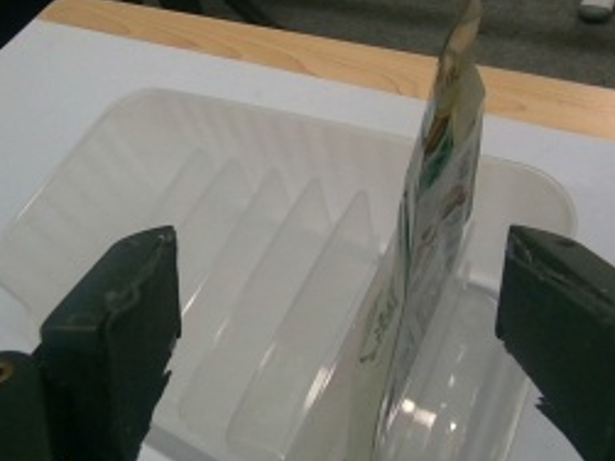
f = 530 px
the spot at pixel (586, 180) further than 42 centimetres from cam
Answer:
Nope.
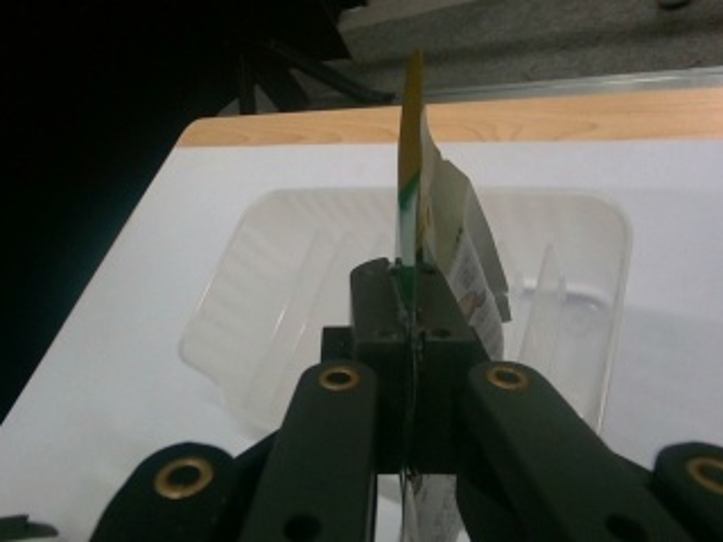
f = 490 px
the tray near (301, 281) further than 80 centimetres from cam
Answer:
Nope.
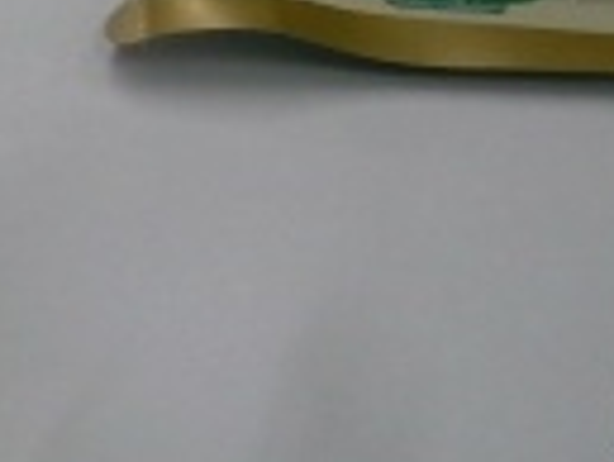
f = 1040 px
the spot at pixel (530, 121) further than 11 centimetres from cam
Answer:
Yep.
